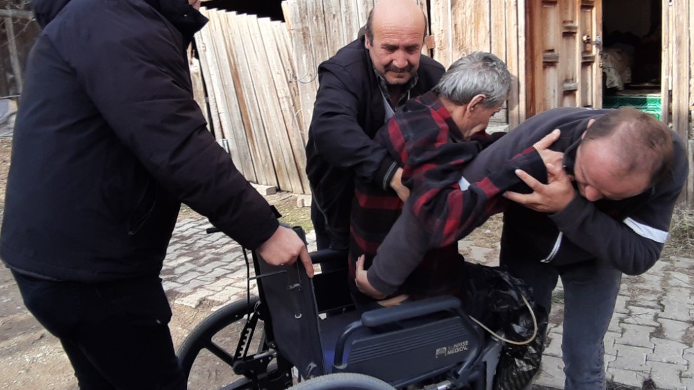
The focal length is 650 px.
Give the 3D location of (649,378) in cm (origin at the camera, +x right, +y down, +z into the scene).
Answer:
(148, 90, 319)

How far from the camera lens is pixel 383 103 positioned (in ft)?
9.17

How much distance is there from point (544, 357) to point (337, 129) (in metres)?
1.84

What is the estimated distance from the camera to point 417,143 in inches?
84.3

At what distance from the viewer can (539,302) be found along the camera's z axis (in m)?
2.59

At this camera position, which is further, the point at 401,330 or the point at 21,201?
the point at 401,330

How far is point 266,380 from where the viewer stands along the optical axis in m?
2.69

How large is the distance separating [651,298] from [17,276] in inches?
145

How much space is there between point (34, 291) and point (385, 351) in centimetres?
111

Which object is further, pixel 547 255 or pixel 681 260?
pixel 681 260

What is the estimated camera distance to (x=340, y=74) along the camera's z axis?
2719 millimetres

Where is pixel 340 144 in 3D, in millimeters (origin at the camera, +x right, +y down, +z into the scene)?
(-26, -195, 2510)

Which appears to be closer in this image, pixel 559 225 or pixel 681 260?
pixel 559 225

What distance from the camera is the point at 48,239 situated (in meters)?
1.85

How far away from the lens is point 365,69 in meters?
2.76

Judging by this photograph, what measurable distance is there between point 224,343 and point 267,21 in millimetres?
4389

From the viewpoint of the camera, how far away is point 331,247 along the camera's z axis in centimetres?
298

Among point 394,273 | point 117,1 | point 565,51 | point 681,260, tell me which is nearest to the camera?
point 117,1

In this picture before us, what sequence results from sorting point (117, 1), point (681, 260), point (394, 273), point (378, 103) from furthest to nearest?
point (681, 260) > point (378, 103) > point (394, 273) > point (117, 1)

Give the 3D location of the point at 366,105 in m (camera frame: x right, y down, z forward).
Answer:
(0.08, -0.38, 2.77)

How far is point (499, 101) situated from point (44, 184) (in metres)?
1.47

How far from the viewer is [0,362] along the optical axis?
3928 mm

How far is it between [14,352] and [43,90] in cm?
280
